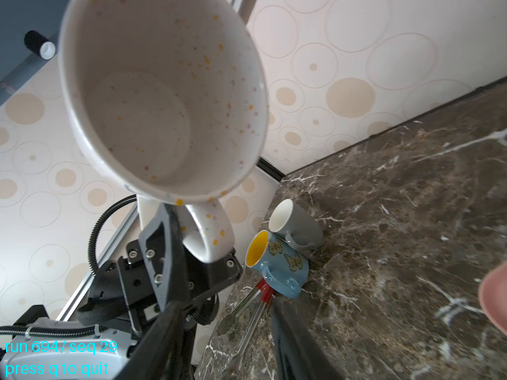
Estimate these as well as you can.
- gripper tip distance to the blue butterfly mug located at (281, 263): 0.36 metres
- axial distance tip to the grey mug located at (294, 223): 0.30 metres
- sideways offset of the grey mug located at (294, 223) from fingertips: Right: 0.14 metres
